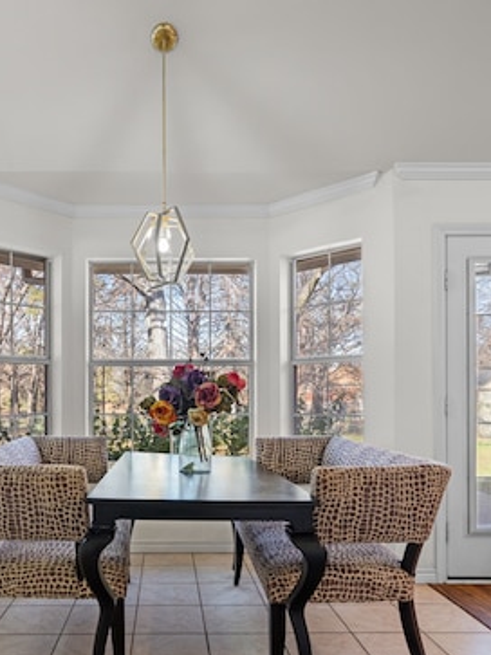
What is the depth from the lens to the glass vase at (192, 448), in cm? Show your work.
Opposite edges: (189, 422), (189, 473)
Real span across the line of sight: about 21.9 cm
Apparent span = 473 - 422 = 51 px
Focal length: about 570 px
Depth = focal length * real span / apparent span = 570 * 21.9 / 51 = 244.8 cm
